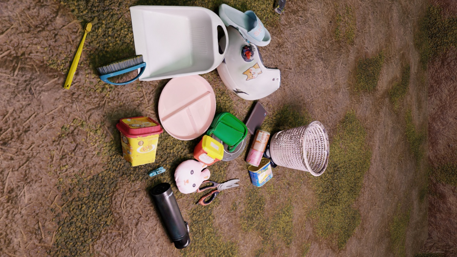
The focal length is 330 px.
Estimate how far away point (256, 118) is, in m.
1.334
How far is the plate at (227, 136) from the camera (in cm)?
127.3
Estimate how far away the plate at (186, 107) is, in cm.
112.0
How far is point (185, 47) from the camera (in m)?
0.939
